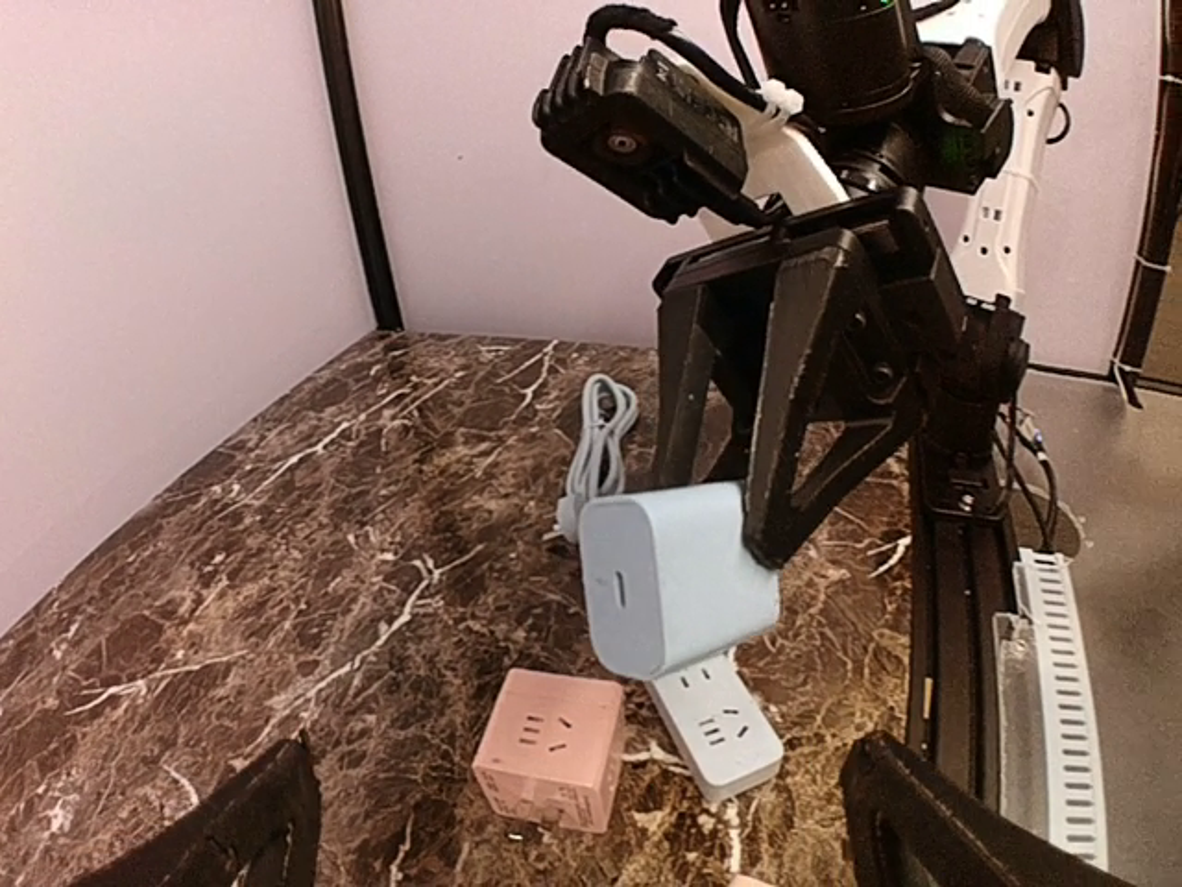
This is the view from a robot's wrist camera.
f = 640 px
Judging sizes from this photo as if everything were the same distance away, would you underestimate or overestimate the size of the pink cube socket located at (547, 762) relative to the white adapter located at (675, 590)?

underestimate

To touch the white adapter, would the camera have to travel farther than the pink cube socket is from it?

no

